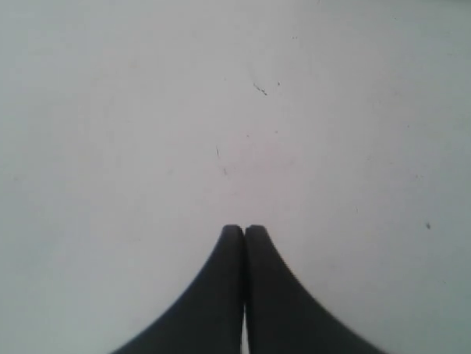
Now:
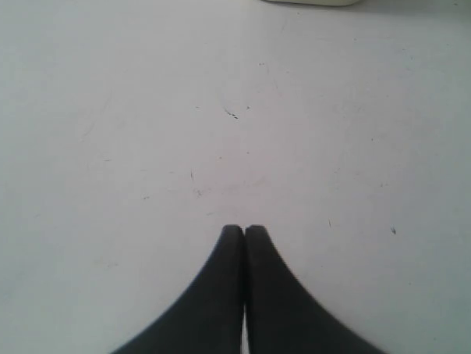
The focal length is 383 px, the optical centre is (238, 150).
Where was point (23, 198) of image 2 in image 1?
[45, 162]
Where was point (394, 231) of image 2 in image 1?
[428, 226]
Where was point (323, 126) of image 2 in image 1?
[356, 110]
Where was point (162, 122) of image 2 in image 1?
[189, 94]
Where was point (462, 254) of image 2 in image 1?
out of view
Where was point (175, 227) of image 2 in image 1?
[199, 205]
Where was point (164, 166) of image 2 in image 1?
[190, 141]
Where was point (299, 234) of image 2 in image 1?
[326, 222]
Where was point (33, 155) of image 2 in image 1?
[57, 120]
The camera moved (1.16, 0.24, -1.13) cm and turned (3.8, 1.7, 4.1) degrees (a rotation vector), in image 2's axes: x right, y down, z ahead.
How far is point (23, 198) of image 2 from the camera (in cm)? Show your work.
Same point in image 1: (45, 162)
Lens distortion: small
With the camera's turn undone = (45, 162) rotated by (-3.8, -1.7, -4.1) degrees = (32, 202)
Disparity in x = 32 - 23 = 9 px, too small to triangulate
Estimated depth: about 25.4 cm
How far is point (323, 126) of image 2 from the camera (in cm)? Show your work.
Same point in image 1: (356, 110)
Lens distortion: small
With the camera's turn undone = (356, 110) rotated by (-3.8, -1.7, -4.1) degrees = (341, 128)
Disparity in x = 341 - 323 = 18 px
Pixels from centre = 341 - 238 = 103 px
Depth = (focal length * move right - pixels from centre * move ahead) / disparity = (383 * 1.16 - 103 * (-1.13)) / 18 = (444.28 - (-116.39)) / 18 = 560.67 / 18 = 31.1 cm
